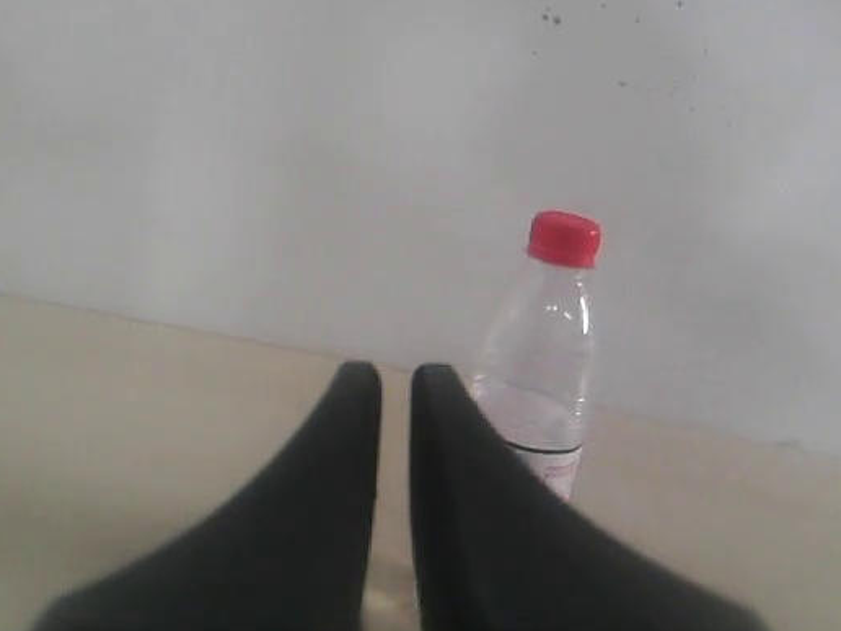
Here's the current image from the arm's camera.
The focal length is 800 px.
Please check if the red cap's width goes beyond 0.015 m. Yes or no? yes
camera to the red cap distance pls
Measure in m. 0.379 m
